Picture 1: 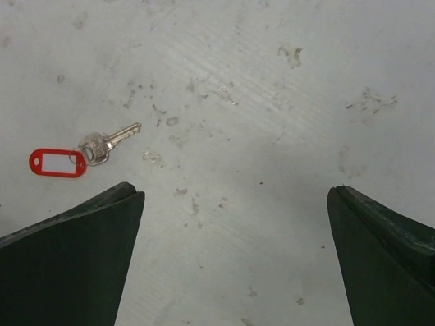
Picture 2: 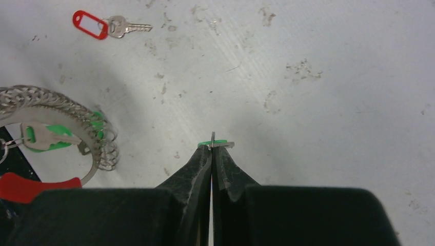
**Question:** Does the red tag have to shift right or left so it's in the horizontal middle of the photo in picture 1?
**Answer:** right

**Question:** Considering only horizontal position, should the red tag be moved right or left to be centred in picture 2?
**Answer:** right

